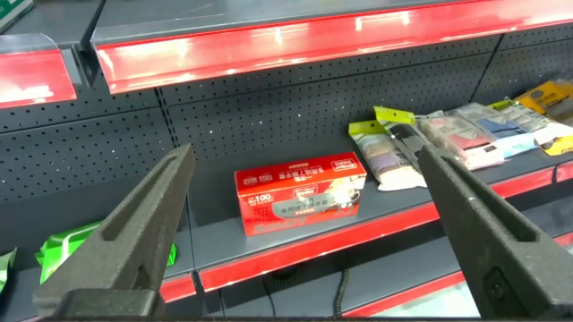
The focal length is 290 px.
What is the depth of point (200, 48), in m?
0.262
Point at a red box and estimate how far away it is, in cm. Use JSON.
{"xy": [297, 193], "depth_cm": 52.8}
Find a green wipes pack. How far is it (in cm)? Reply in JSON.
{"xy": [63, 242], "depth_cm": 52.2}
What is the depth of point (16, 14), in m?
0.278
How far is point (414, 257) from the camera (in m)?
0.971
